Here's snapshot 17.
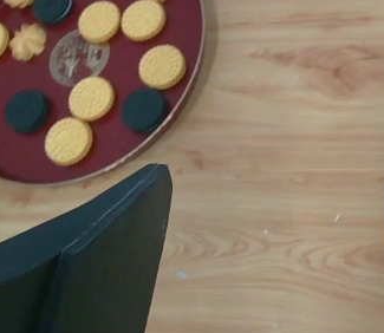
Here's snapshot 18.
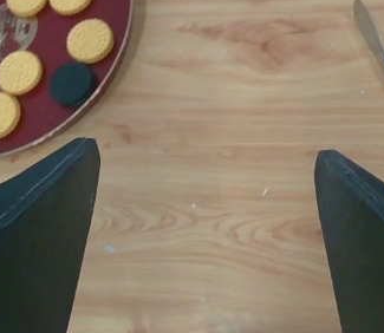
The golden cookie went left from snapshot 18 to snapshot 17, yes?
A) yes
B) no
B)
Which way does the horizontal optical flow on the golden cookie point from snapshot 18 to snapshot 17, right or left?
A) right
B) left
A)
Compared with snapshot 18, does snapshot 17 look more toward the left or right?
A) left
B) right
A)
